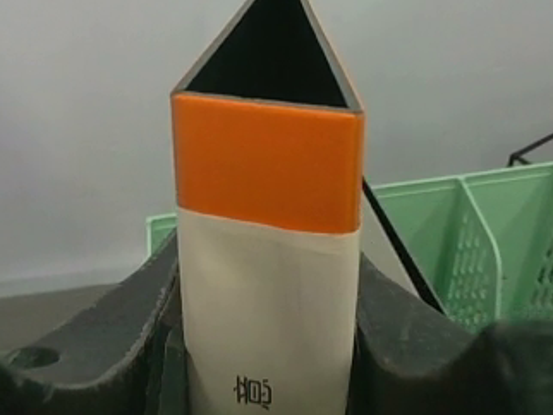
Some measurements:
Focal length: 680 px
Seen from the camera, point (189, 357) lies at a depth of 9.4 cm.
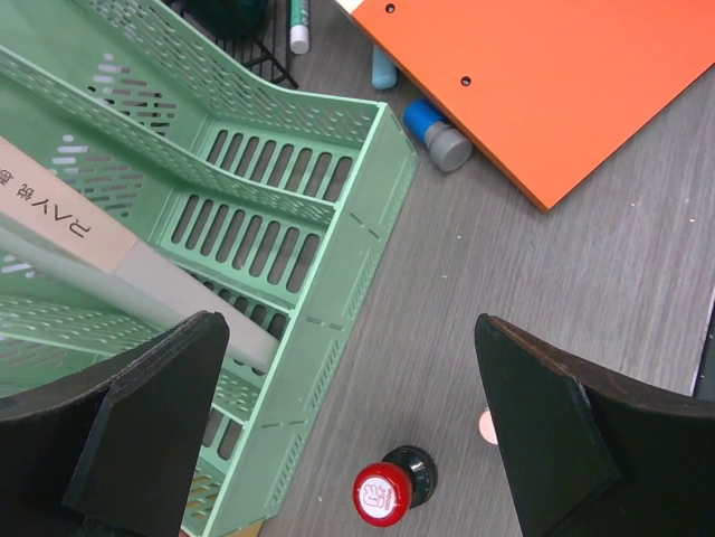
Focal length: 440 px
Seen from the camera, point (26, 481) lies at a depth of 6.1 cm.
